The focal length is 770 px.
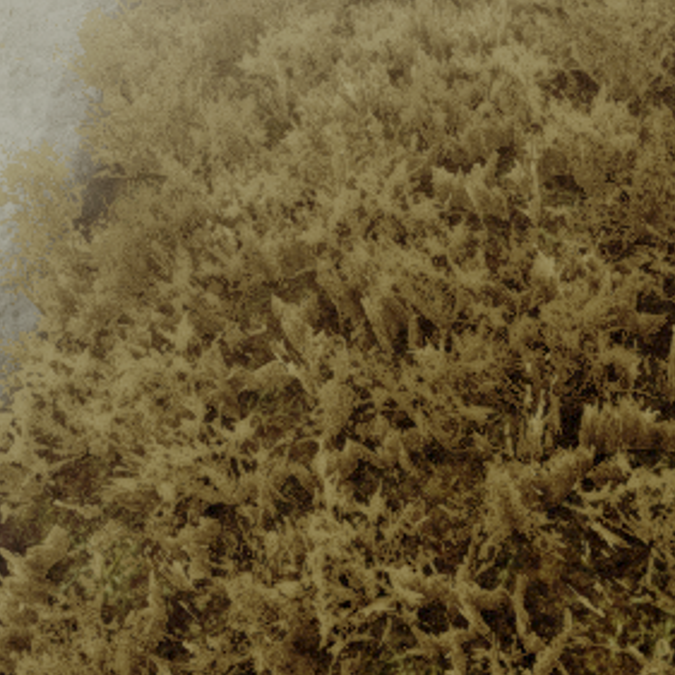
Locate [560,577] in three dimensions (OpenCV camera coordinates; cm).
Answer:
(86, 90, 326)

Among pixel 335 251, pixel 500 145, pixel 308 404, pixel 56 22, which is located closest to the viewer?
pixel 308 404

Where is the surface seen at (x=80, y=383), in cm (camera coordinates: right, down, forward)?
(-133, 21, 400)

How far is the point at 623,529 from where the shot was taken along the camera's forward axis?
3.19m

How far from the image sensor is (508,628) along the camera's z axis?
3.22 m

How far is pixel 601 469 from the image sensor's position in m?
3.19

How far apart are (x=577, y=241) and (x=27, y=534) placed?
320cm

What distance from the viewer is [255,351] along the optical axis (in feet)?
14.0

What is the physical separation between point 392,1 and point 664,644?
4.62m

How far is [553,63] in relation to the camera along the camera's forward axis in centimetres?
449

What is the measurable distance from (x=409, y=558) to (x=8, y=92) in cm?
604

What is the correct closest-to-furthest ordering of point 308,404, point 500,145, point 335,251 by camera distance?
point 308,404 → point 335,251 → point 500,145

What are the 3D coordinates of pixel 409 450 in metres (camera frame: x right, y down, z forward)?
(0.33, 0.49, 3.72)

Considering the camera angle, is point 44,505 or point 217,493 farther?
point 44,505

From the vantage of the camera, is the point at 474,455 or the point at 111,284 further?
the point at 111,284

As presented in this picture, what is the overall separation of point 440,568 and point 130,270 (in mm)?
2494

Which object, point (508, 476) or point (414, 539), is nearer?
point (508, 476)

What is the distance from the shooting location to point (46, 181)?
5096 millimetres

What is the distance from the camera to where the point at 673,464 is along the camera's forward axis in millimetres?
3357

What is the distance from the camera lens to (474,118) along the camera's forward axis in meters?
4.35

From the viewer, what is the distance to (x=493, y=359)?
325 centimetres

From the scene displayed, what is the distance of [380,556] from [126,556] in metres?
1.24

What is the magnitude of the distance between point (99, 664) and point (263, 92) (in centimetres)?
388
